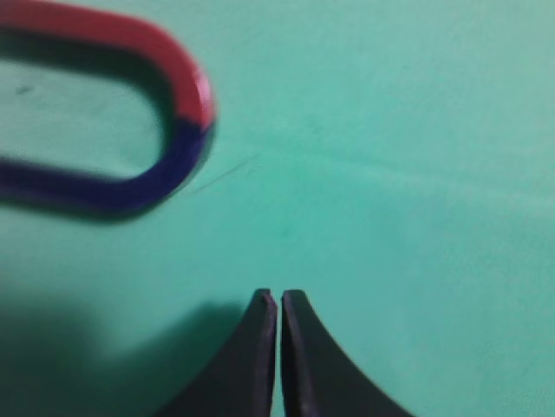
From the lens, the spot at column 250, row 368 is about 7.6 centimetres away.
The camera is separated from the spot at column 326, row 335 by 8.9 centimetres.
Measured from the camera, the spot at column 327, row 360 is 8.0 centimetres away.
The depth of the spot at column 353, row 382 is 7.3 centimetres.
